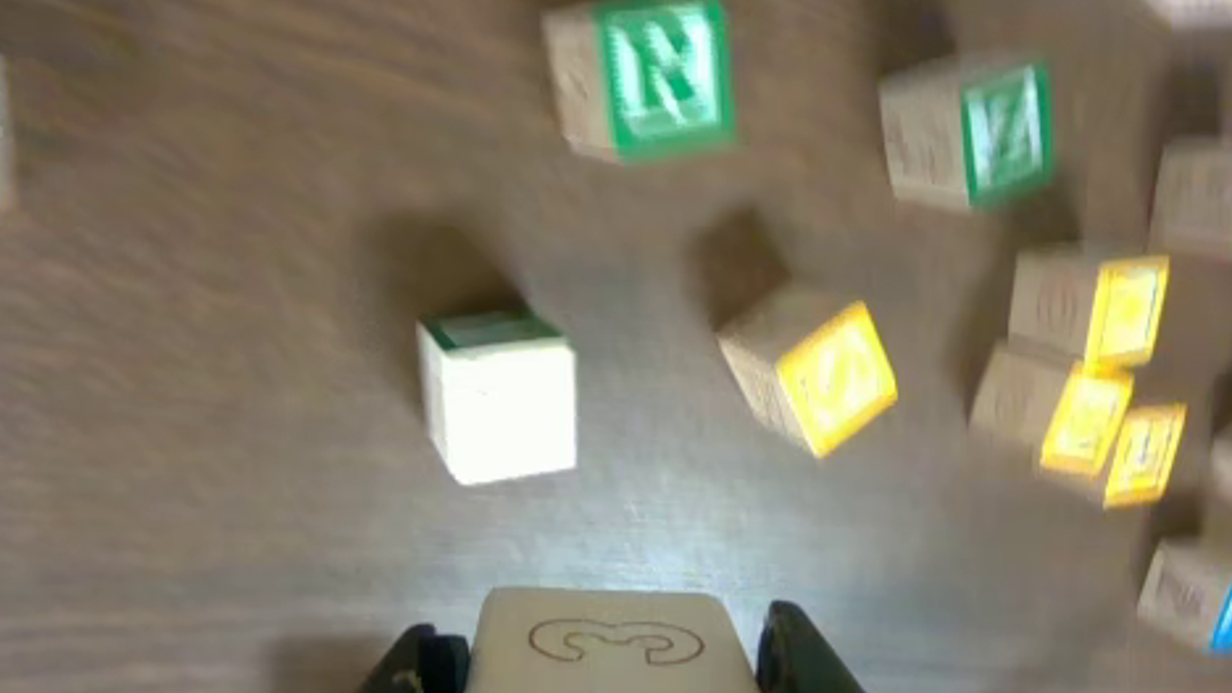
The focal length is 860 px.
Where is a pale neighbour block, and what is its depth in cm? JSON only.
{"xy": [801, 346], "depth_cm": 22.4}
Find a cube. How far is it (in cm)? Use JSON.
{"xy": [638, 48], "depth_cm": 18.4}
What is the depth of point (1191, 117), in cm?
29.5
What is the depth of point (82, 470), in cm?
19.5
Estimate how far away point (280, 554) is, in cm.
21.8
